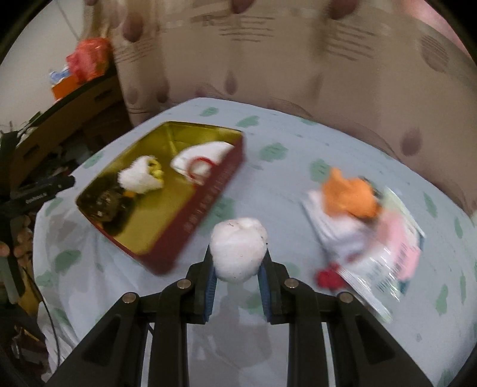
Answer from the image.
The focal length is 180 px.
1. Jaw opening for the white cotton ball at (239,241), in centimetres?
3.1 centimetres
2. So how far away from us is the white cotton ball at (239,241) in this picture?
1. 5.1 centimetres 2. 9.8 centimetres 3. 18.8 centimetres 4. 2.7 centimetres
2
